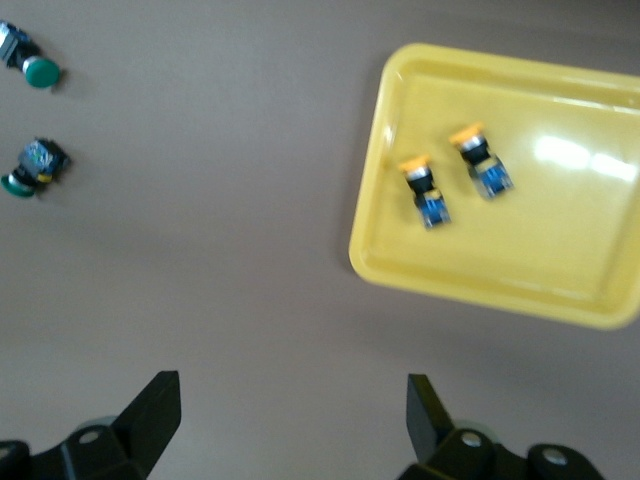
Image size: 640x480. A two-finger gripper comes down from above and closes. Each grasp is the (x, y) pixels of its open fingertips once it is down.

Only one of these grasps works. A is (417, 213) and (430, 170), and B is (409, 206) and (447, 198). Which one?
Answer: B

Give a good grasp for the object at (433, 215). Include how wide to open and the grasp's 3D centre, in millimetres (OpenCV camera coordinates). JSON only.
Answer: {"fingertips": [[403, 200], [445, 183]], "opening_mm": 51, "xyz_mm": [119, -58, 451]}

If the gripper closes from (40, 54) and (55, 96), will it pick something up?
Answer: Yes

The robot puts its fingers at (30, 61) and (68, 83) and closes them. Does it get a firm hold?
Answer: Yes

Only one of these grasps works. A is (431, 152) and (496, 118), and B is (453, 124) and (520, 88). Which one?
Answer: A

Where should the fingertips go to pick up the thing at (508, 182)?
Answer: [[457, 173], [499, 150]]

